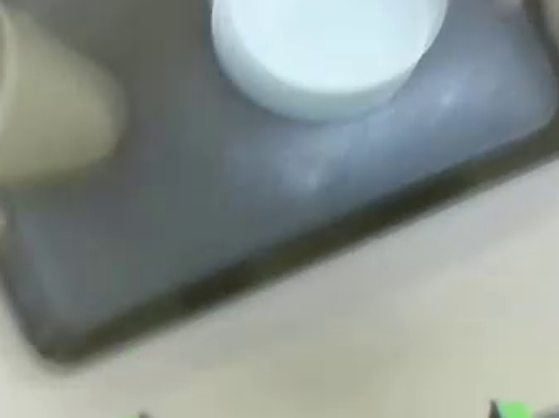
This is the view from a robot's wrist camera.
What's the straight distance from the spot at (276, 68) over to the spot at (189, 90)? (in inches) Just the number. 2.9
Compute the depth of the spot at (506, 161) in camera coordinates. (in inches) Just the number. 13.2
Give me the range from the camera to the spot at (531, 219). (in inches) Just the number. 13.7
